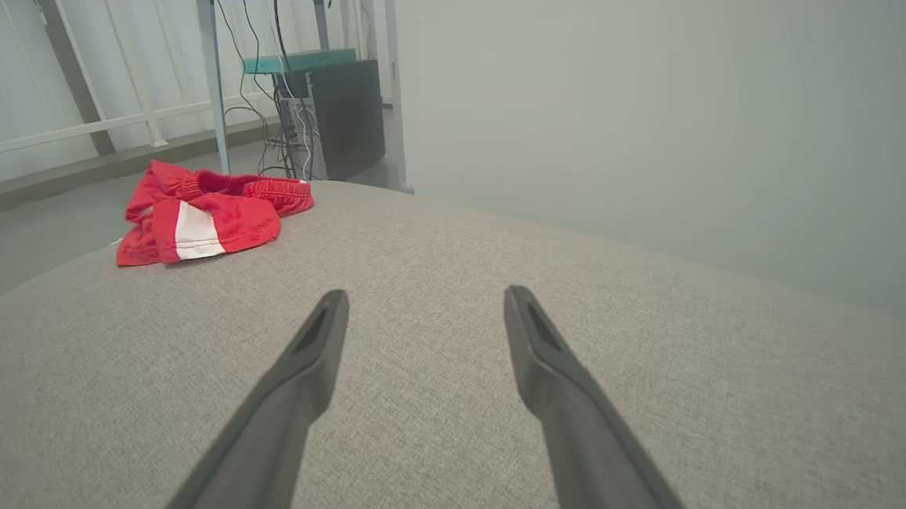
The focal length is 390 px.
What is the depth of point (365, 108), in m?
1.404
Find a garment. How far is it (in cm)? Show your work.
Position in the image: (202, 215)
Opposite edges: (126, 211), (278, 232)
Apparent size = sqrt((278 - 126)^2 + (232 - 211)^2) = 153 px
Actual size ≈ 17.3 cm
Distance from the camera = focal length * actual size / apparent size = 390 * 17.3 / 153 = 44.1 cm
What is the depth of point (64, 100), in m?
1.456
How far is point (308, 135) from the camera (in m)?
1.266
